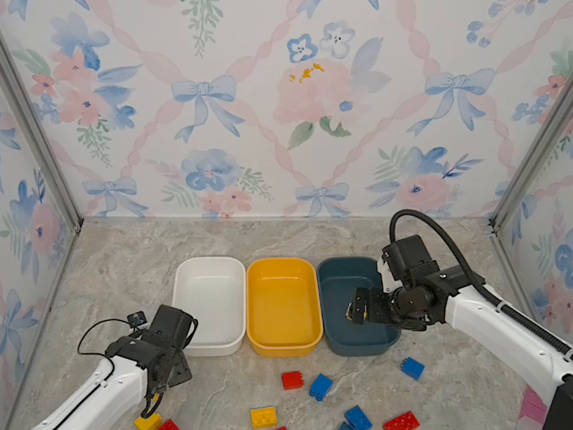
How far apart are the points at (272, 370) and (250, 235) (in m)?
0.404
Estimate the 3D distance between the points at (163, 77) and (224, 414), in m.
0.722
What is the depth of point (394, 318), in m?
0.773
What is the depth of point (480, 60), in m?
0.927
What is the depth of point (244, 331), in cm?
94.3
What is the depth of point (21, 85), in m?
0.949
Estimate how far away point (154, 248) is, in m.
1.168
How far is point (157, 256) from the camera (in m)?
1.153
